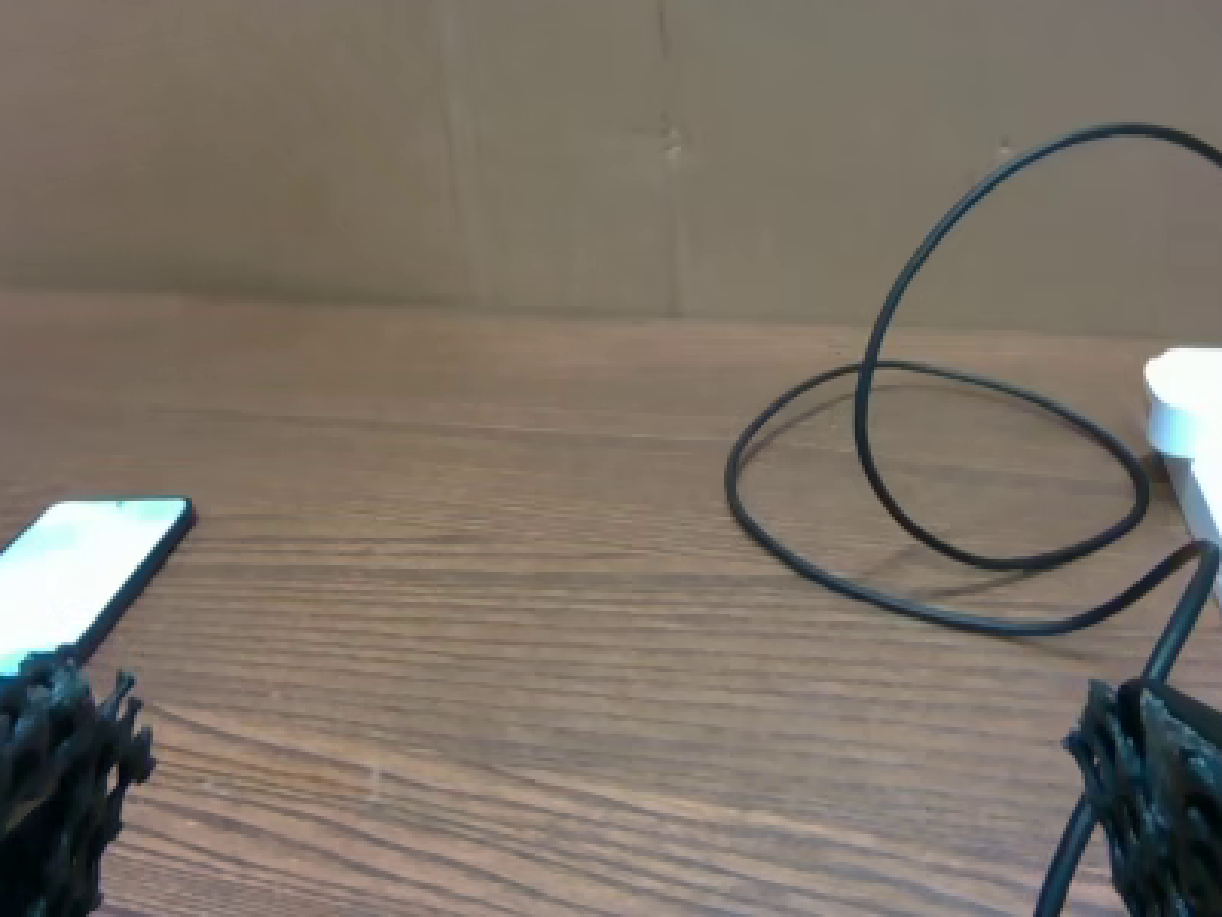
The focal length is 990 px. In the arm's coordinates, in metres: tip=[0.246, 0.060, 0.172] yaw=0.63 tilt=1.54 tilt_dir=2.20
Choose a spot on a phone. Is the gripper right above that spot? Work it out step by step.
Phone: pixel (44, 600)
Where the gripper would land: below the picture
Gap right in the picture ≈ -0.256 m
Gap up in the picture ≈ 0.253 m
Picture right, in the arm's axes = (cos(yaw), sin(yaw)) = (cos(0.63), sin(0.63)) = (0.808, 0.589)
Picture up, in the arm's axes = (-sin(yaw), cos(yaw)) = (-0.589, 0.808)
Move = gap right × picture right + gap up × picture up = -0.256 × (0.808, 0.589) + 0.253 × (-0.589, 0.808) = (-0.356, 0.054) m
New position = tip + move = (0.246, 0.060) + (-0.356, 0.054) = (-0.110, 0.114) m
Distance to move = √((-0.356)² + 0.054²) = 0.360 m
Lined up (within 0.02 m)? 0.360 ≥ 0.02, so no
